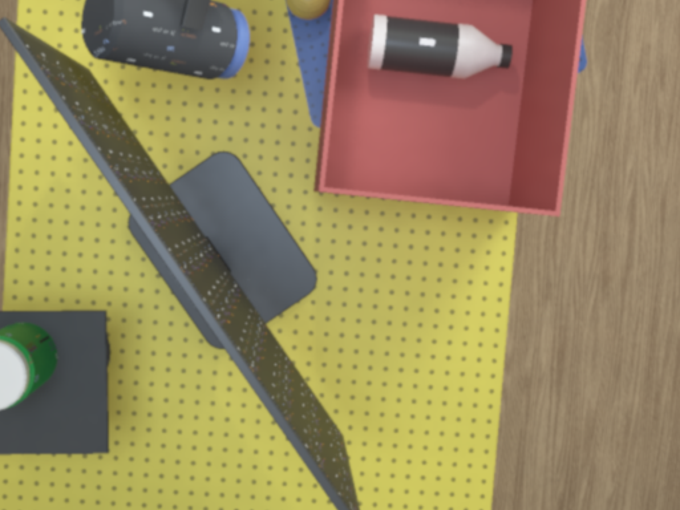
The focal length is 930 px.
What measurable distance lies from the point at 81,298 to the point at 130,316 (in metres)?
0.068

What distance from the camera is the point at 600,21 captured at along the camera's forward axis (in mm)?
1919

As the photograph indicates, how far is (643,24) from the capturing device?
75.76 inches

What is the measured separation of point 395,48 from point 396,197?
236mm

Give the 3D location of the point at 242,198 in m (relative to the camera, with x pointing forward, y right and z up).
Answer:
(1.196, -0.126, 0.073)

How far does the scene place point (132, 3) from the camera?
85.9cm

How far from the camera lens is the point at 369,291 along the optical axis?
1.223 meters

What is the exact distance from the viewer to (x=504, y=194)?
48.08 inches

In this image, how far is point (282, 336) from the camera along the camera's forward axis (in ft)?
4.006

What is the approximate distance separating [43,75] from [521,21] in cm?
67.9

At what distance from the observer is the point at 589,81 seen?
1.926 m

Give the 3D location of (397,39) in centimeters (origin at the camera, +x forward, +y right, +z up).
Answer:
(113.4, 7.0, 26.2)

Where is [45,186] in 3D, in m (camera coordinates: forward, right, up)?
(1.191, -0.380, 0.088)

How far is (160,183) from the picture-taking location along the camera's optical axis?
991mm

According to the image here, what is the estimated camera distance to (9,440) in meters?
1.010

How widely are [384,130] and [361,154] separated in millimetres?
42

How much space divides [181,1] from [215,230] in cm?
36.5
